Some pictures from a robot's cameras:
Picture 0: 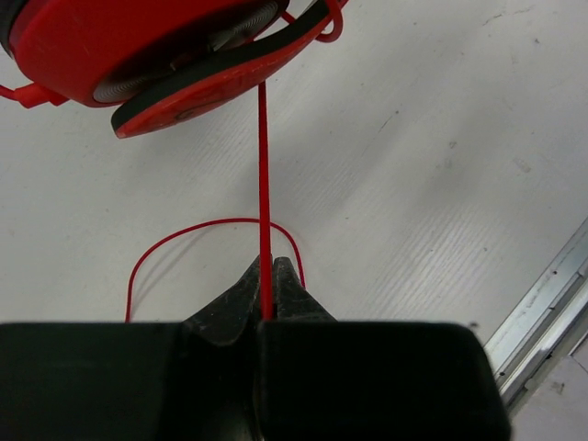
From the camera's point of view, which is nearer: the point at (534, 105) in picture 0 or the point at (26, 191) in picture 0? The closer one is the point at (534, 105) in picture 0.
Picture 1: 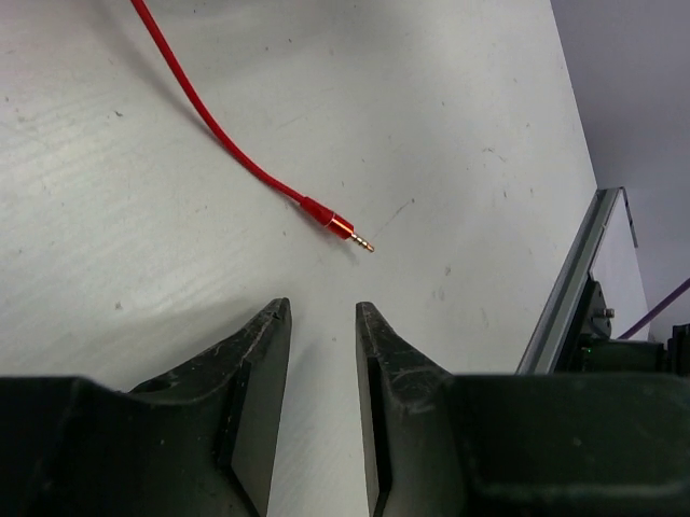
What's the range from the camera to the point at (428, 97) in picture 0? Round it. About 0.28 metres.
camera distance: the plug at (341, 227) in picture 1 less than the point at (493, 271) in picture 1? Yes.
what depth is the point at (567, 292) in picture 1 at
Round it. Maybe 0.39 metres.
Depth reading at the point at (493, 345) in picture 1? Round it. I'd estimate 0.28 metres.
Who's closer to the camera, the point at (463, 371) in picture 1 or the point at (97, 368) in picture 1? Closer: the point at (97, 368) in picture 1
